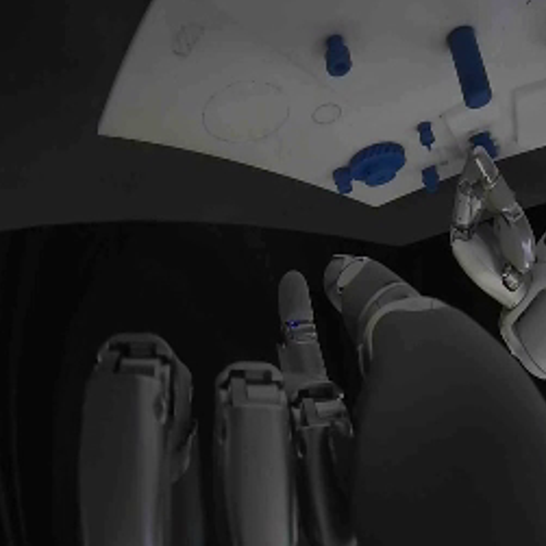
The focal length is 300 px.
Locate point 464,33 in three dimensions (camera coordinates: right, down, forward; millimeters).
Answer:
(94, -114, 122)

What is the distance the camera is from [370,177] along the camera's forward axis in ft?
0.973

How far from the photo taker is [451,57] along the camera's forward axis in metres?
0.144

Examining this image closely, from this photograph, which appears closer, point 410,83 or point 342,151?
point 410,83

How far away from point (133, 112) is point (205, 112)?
0.048 meters

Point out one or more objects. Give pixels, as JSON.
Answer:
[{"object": "board", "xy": [281, 20]}]

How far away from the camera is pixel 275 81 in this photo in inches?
7.29

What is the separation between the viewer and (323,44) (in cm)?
14.2

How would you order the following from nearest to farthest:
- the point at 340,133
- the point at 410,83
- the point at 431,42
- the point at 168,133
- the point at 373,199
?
1. the point at 431,42
2. the point at 410,83
3. the point at 168,133
4. the point at 340,133
5. the point at 373,199

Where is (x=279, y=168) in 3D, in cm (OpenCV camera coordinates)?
(0.4, -8.5, 29.6)

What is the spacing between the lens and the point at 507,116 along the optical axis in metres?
0.213

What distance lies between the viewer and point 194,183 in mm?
294

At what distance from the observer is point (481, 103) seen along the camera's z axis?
12.4 cm

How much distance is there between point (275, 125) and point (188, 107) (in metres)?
0.070

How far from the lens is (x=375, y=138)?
26.2 cm

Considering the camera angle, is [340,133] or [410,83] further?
[340,133]

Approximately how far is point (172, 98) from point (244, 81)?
0.046 m

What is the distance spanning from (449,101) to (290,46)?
15.4 cm
